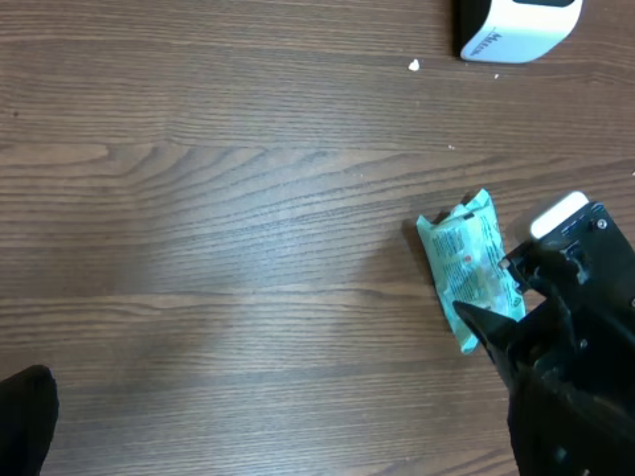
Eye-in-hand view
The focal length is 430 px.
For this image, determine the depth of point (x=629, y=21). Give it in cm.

roughly 49.3 cm

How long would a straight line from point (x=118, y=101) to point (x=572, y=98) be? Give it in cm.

roughly 44.6 cm

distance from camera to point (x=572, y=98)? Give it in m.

roughly 0.467 m

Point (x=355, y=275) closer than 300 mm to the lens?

no

